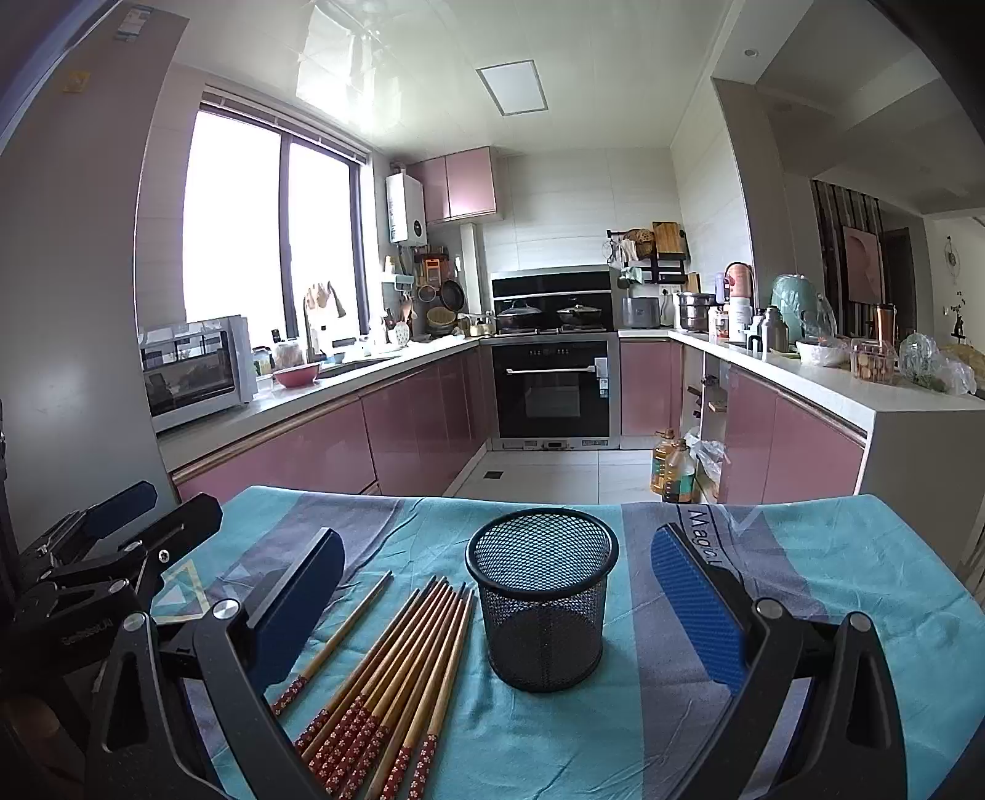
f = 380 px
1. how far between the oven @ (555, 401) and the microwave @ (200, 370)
209cm
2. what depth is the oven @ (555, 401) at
248cm
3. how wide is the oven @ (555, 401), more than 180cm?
no
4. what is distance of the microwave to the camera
74cm
